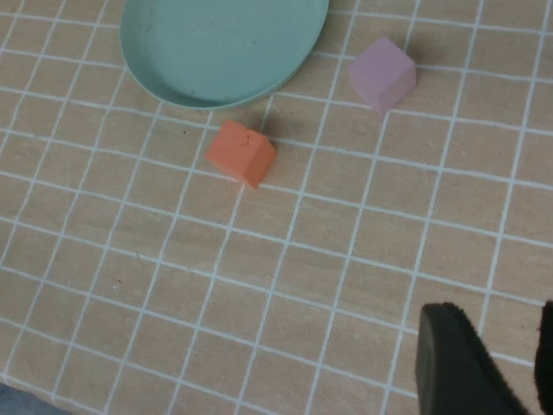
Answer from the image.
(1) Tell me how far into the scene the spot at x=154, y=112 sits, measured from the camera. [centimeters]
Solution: 46.0 cm.
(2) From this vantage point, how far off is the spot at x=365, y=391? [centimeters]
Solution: 34.8 cm.
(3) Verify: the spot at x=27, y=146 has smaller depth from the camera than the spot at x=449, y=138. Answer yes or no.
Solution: No.
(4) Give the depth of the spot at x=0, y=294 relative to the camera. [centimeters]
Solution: 44.8 cm.
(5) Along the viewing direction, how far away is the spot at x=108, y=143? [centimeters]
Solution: 46.3 cm.
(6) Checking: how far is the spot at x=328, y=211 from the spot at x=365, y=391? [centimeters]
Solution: 13.0 cm.
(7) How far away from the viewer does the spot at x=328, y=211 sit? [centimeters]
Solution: 39.2 cm.
